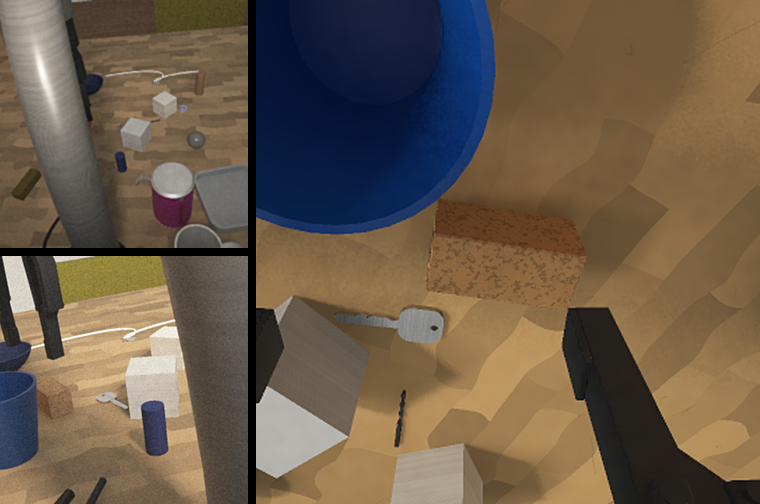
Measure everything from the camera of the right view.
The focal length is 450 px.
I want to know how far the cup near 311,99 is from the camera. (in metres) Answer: 0.158 m.
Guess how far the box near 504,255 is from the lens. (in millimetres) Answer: 184 mm.
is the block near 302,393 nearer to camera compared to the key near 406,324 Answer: Yes.
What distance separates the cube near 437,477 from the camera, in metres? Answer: 0.287 m.
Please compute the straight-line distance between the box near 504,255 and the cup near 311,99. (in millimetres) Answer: 93 mm.
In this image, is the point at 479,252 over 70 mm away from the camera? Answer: Yes.
